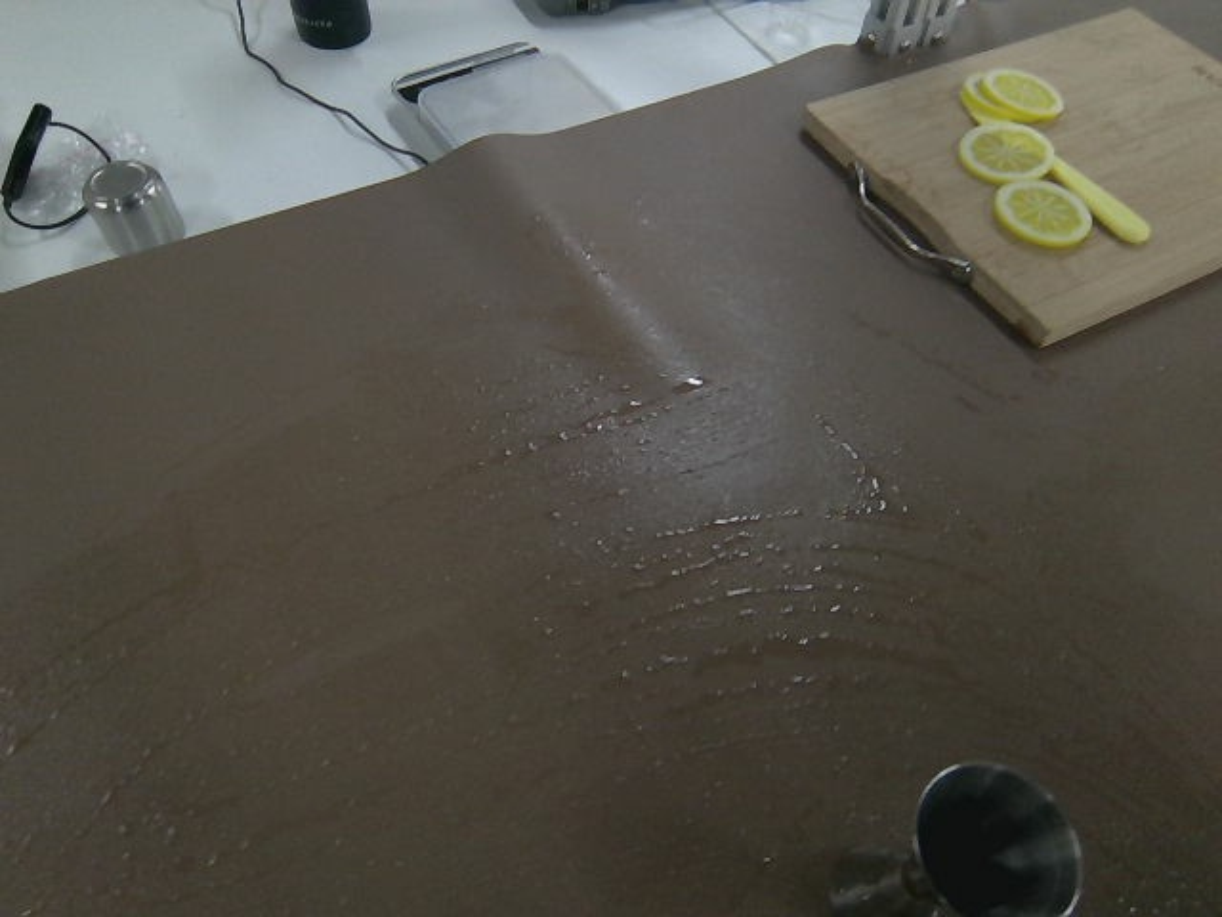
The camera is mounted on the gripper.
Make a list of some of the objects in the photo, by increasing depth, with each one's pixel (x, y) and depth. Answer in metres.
1. yellow lemon slice: [1041, 213]; 0.541 m
2. yellow knife: [1112, 213]; 0.543 m
3. yellow lemon slice: [1001, 151]; 0.573 m
4. yellow lemon slice: [1032, 98]; 0.607 m
5. yellow lemon slice: [972, 98]; 0.607 m
6. wooden cutting board: [1142, 117]; 0.614 m
7. silver metal cup: [130, 203]; 0.637 m
8. clear plastic bag: [63, 161]; 0.726 m

